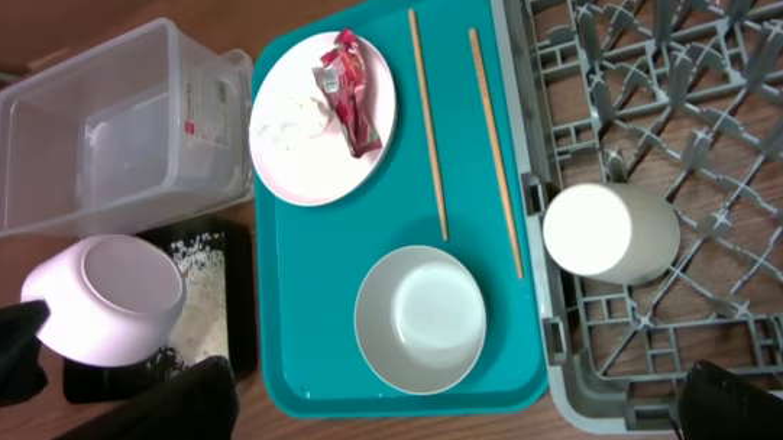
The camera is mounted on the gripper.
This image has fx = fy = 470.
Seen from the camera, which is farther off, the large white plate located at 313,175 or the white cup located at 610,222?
large white plate
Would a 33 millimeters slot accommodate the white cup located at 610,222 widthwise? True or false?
False
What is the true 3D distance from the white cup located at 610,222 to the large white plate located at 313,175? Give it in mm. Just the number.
330
